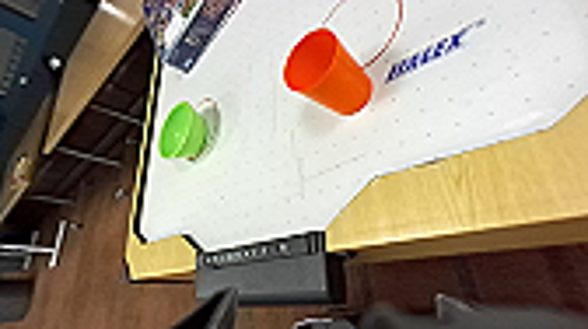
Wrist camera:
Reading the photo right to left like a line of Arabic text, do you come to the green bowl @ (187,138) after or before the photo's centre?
after

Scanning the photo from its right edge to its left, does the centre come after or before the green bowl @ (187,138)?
before

